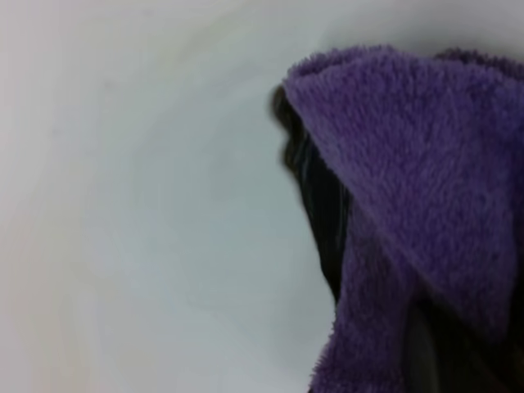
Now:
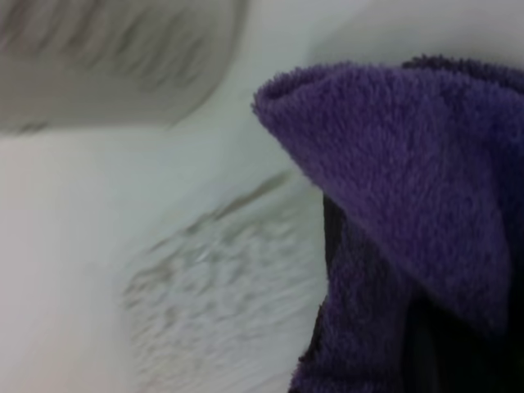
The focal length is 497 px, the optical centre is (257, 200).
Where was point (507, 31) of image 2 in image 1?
out of view
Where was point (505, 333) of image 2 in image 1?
on the gripper
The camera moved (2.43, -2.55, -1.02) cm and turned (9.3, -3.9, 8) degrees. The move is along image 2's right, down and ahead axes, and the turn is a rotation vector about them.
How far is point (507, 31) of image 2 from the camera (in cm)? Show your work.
In image 1: out of view, so can't triangulate
Depth by eye ≈ 11.7 cm
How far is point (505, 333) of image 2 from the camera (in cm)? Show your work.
In image 1: it moves with the camera, so can't triangulate
Depth by eye ≈ 10.7 cm
